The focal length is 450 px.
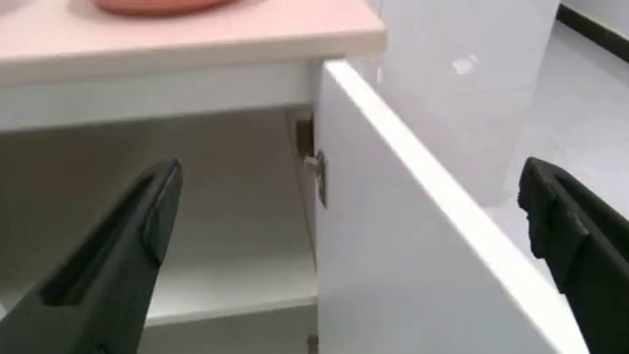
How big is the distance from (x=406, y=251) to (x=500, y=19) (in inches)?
35.83

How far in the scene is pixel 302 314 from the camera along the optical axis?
2.774 ft

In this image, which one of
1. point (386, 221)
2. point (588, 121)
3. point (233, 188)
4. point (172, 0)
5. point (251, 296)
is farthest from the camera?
point (588, 121)

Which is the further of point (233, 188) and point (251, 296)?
point (233, 188)

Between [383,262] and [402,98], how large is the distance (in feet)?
2.78

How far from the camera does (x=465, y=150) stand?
4.092 feet

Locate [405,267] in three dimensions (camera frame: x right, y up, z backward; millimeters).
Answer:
(57, -57, -282)

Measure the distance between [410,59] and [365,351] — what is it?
2.564 feet

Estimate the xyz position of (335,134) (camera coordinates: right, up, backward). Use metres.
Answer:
(0.016, 0.034, -0.360)

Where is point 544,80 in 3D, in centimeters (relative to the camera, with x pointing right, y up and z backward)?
(91.1, 38.1, -177.1)

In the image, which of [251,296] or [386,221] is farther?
[251,296]

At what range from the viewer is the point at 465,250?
0.697ft

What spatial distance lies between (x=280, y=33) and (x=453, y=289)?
0.22 m

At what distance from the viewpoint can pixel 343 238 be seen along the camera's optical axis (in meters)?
0.40

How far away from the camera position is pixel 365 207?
1.076 feet

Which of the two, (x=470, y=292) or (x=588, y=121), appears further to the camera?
(x=588, y=121)

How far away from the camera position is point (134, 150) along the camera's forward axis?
81.9cm

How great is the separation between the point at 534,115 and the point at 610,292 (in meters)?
1.70

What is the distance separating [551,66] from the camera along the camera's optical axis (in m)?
1.85

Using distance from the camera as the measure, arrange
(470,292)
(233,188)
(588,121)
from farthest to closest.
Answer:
(588,121) > (233,188) > (470,292)

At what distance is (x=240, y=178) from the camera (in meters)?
0.76

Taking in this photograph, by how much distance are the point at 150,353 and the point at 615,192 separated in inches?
52.15

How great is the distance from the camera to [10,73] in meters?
0.32
